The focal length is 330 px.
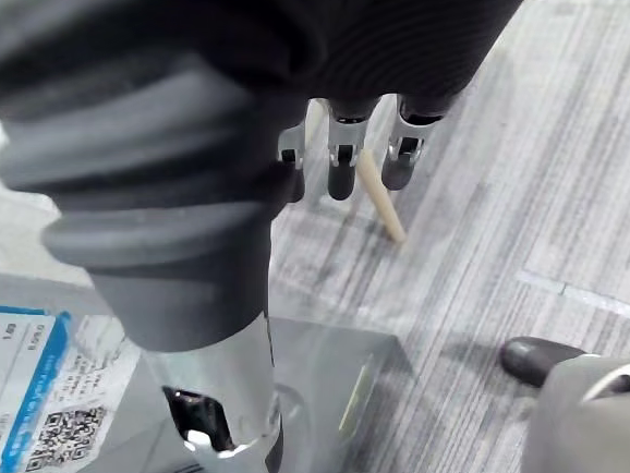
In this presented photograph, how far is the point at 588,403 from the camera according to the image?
0.691 ft

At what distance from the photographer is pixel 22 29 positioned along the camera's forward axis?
0.116ft

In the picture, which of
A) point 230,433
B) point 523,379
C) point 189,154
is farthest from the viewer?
point 523,379

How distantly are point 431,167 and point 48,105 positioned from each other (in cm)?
67.2

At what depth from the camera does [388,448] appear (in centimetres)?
53.9

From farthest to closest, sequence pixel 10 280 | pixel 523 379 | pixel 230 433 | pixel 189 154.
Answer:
pixel 523 379
pixel 10 280
pixel 230 433
pixel 189 154

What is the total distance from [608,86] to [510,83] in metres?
0.14

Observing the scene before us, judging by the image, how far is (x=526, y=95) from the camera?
2.055ft

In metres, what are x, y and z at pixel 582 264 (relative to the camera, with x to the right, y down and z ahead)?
(0.402, 0.043, 0.521)

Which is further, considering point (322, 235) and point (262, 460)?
point (322, 235)

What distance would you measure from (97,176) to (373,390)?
2.014 ft

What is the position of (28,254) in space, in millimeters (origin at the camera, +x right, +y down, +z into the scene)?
(-132, 8, 145)

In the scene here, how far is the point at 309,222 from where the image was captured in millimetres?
721

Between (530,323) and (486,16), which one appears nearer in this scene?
(486,16)

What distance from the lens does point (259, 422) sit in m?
0.07

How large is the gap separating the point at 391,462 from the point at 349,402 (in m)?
0.16

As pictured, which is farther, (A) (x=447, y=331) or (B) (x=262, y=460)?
(A) (x=447, y=331)

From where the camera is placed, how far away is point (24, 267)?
0.415 feet

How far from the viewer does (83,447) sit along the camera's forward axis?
0.13 m

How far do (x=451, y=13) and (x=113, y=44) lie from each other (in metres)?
0.06

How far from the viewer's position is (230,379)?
5.9cm

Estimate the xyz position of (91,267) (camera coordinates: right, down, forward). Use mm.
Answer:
(-35, 5, 49)

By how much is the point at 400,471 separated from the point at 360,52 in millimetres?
629
